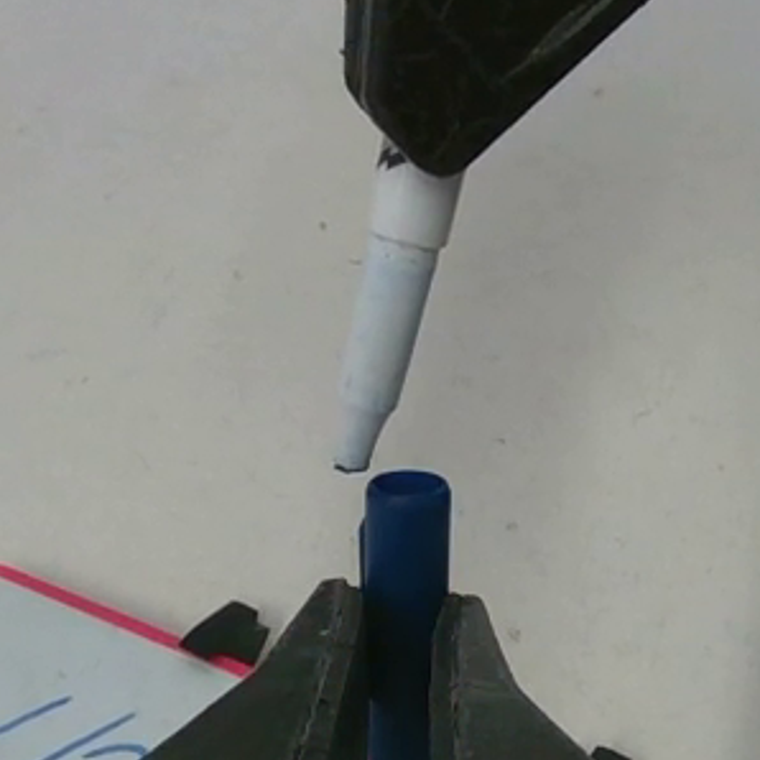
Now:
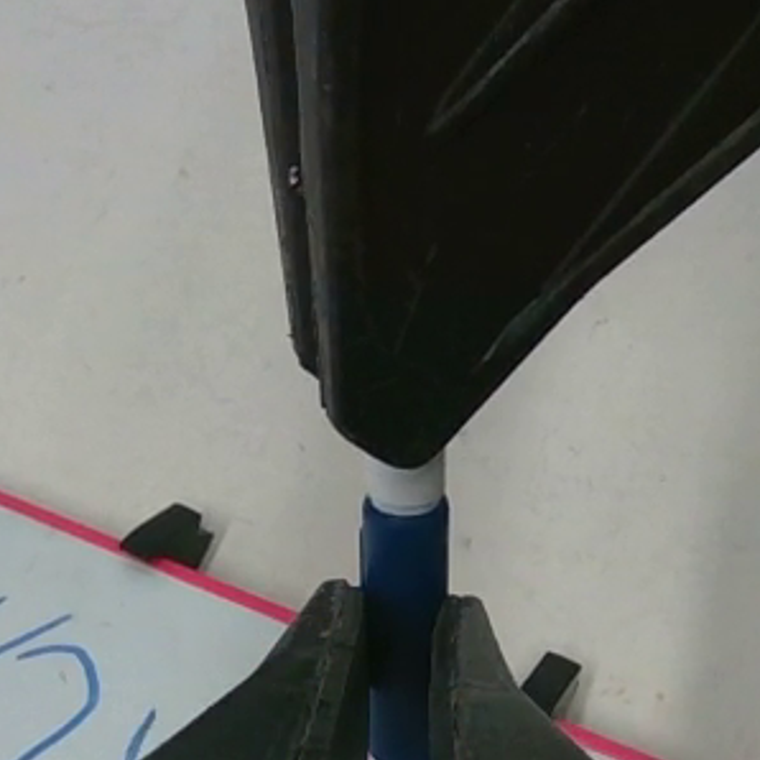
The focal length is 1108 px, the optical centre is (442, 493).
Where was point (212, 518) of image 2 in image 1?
[268, 614]
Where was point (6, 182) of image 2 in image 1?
[70, 288]
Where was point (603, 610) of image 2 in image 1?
[653, 702]
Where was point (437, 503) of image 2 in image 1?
moved
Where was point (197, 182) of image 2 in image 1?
[251, 284]
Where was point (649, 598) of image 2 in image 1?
[698, 688]
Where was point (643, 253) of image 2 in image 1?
[684, 345]
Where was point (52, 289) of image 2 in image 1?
[114, 390]
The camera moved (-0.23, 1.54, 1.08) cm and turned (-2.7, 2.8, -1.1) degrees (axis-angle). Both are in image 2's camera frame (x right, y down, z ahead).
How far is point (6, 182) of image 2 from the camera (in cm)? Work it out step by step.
Same point in image 1: (70, 288)
Lens distortion: small
Without the rotation = (70, 288) rotated by (2.7, -2.8, 1.1) degrees = (9, 221)
Parallax in y = 221 - 182 = 39 px
Pixels from centre = 221 - 493 = -272 px
Depth = (focal length × move down - pixels from centre × move ahead) / parallax = (1108 × 1.54 - (-272) × 1.08) / 39 = (1706.32 - (-293.76)) / 39 = 2000.08 / 39 = 51.3 cm
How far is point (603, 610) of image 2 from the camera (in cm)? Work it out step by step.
Same point in image 1: (653, 702)
Lens distortion: small
Without the rotation = (653, 702) rotated by (2.7, -2.8, 1.1) degrees = (592, 650)
Parallax in y = 650 - 610 = 40 px
Pixels from centre = 650 - 493 = 157 px
Depth = (focal length × move down - pixels from centre × move ahead) / parallax = (1108 × 1.54 - 157 × 1.08) / 40 = (1706.32 - 169.56) / 40 = 1536.76 / 40 = 38.4 cm
